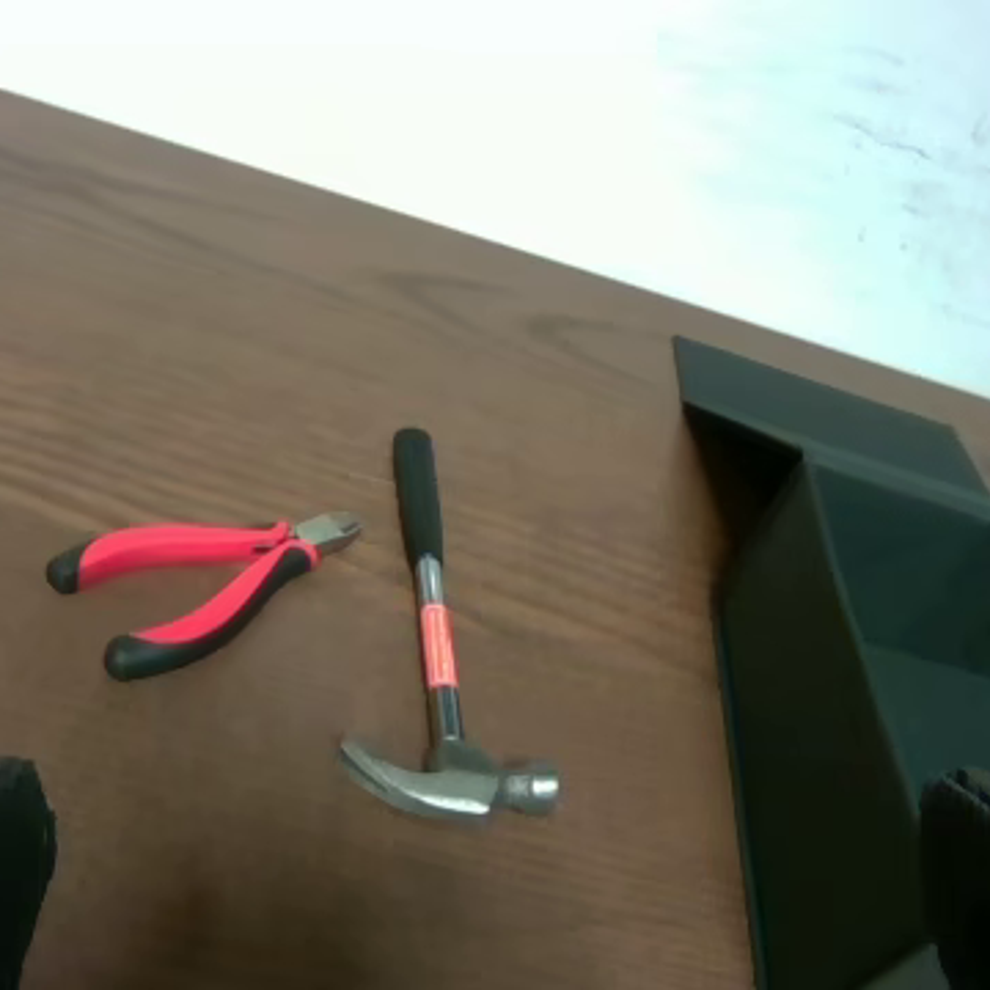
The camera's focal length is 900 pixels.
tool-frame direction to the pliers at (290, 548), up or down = down
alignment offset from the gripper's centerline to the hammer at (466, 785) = left by 0.6 cm and down by 12.2 cm
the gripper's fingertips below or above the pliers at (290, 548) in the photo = below
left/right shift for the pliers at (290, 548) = left by 7.0 cm
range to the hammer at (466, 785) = 26.7 cm
